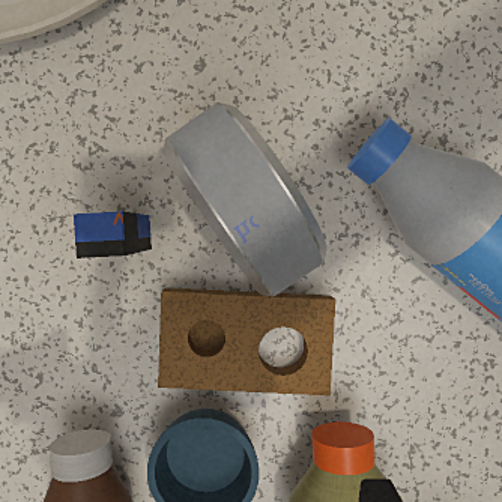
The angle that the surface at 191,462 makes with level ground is 0 deg.
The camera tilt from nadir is 3 deg.
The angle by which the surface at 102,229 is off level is 0 deg.
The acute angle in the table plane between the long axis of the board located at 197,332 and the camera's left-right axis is 3 deg.
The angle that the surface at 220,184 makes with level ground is 12 deg.
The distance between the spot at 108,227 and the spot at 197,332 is 9.0 centimeters.
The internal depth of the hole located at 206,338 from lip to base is 1.3 centimeters.
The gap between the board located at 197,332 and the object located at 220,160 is 1.1 centimeters.
